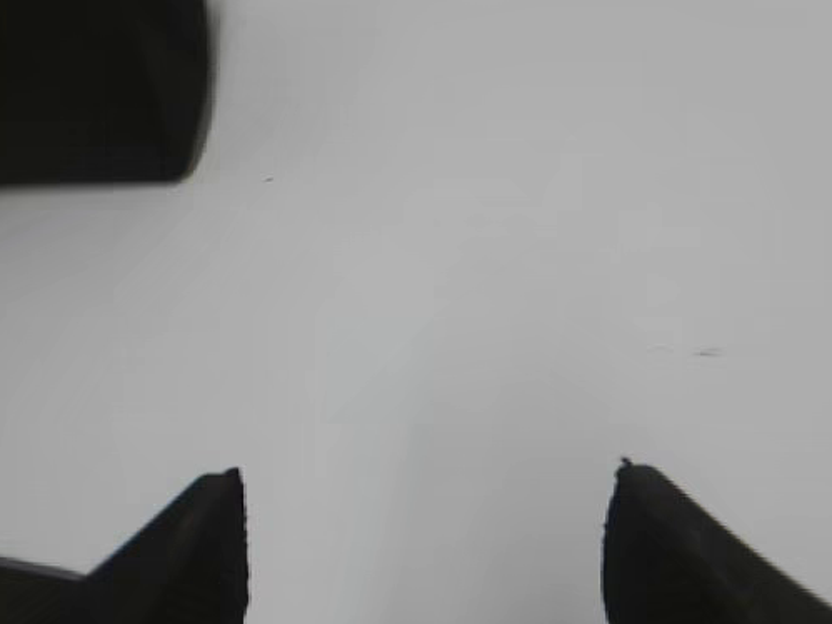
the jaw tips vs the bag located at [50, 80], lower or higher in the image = lower
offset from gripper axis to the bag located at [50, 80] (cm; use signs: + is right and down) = (-17.4, -3.5)
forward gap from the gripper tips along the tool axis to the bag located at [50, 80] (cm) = 31.9
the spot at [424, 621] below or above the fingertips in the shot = below
